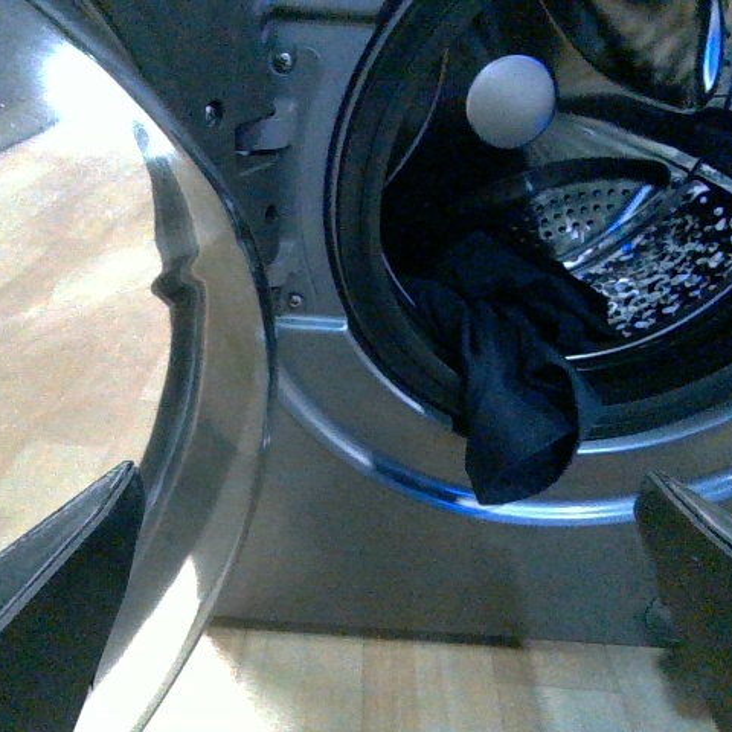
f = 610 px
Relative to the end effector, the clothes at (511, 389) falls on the right.
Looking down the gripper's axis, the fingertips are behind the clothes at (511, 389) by 30.3 centimetres.
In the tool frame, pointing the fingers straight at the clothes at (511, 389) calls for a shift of 12.6 centimetres to the right and 16.6 centimetres down.
